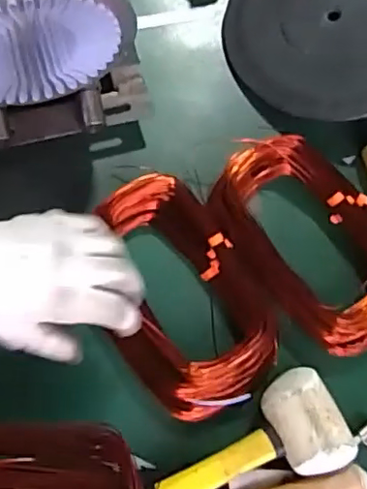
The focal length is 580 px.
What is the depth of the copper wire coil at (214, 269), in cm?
47.1
